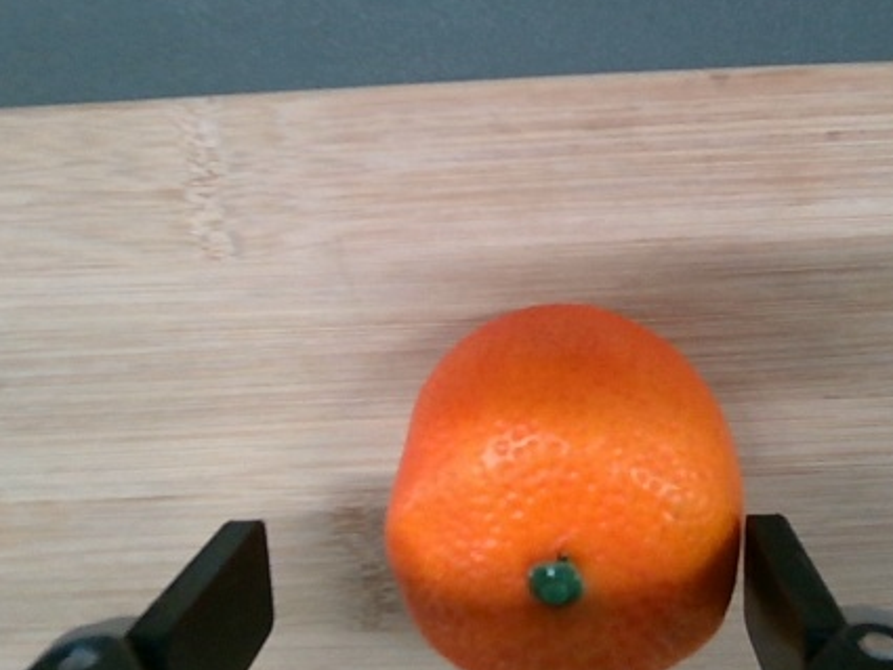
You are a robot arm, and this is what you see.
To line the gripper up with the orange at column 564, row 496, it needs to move 1.1 centimeters right.
